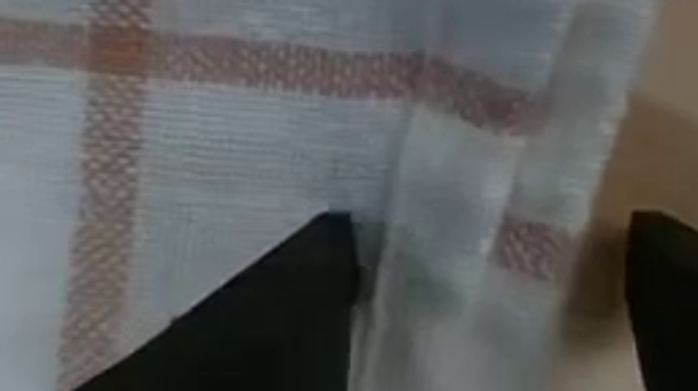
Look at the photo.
(1) What's the z-distance of the spot at column 495, row 224 from the camera, in millimetres? No need to be exact. Write numbers in words.
Solution: one hundred eight millimetres
(2) Find the depth of the spot at column 425, row 343. (in millimetres) No need to be exact. Write numbers in words.
Solution: one hundred thirteen millimetres
(3) Determine whether the spot at column 484, row 351 is located at a distance greater than 80 millimetres from the camera. Reply YES or NO.
Solution: YES
